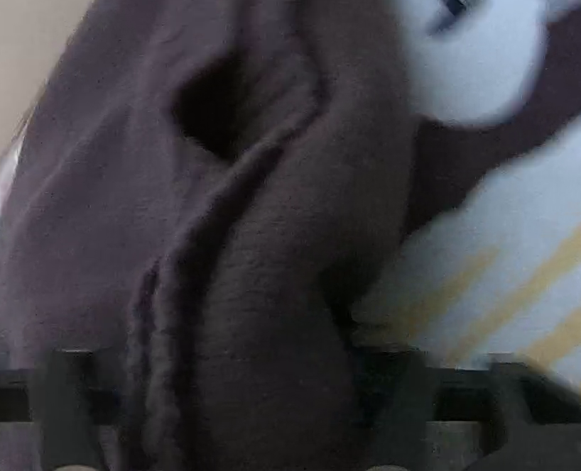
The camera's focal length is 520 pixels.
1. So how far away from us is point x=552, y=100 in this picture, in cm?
about 12.9 centimeters
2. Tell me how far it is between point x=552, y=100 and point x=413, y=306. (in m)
about 0.068 meters
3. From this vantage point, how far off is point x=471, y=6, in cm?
about 15.5 centimeters
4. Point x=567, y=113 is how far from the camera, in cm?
about 12.5 centimeters
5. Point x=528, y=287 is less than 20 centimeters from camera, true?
yes
